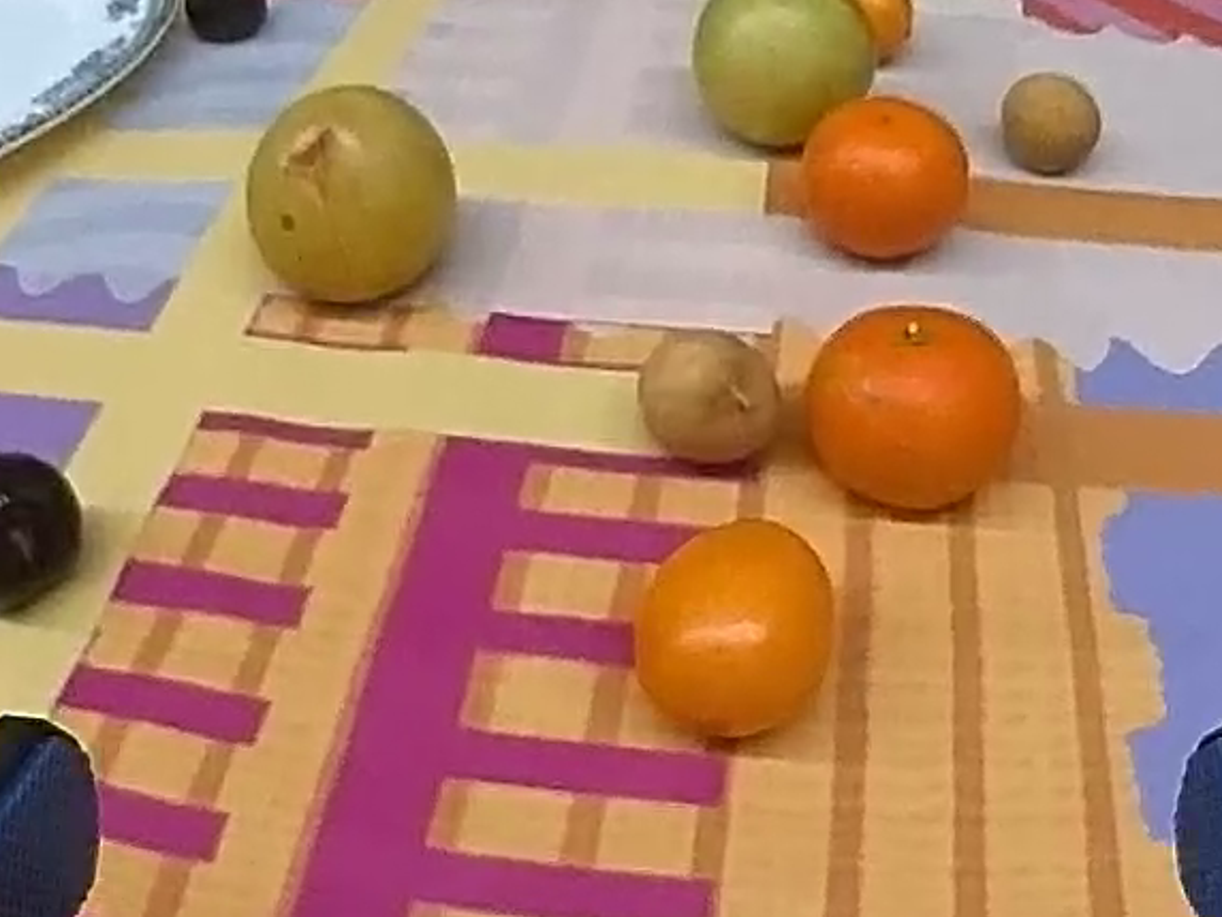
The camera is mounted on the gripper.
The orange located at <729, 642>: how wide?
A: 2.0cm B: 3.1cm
B
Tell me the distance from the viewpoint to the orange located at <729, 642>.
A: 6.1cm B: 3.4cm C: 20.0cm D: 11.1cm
C
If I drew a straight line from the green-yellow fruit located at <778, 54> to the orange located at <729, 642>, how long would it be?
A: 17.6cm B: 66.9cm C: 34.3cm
A
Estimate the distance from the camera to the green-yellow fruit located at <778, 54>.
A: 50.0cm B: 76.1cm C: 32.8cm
C
